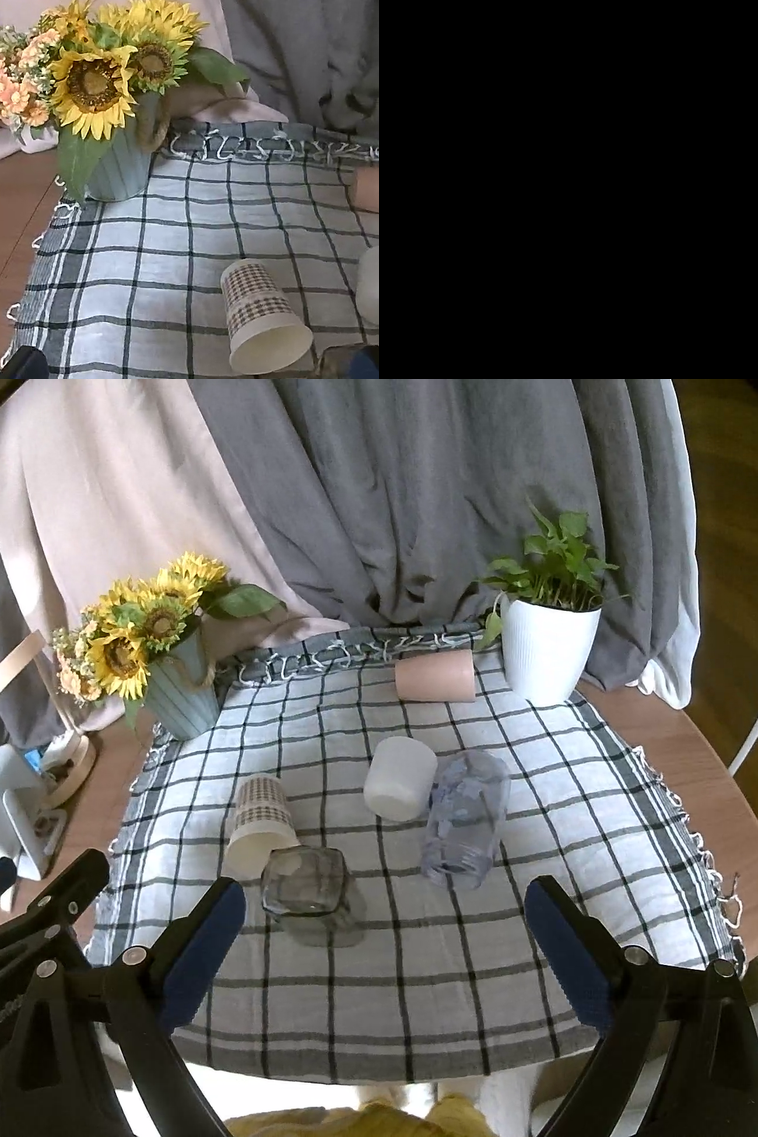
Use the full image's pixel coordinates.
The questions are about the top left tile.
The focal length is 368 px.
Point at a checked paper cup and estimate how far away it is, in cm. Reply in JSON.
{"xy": [259, 317], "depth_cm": 29.2}
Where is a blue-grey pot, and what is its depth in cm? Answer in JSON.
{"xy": [120, 166], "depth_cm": 46.2}
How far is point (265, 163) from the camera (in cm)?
58.0
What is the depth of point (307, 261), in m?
0.43
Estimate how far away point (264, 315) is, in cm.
29.2
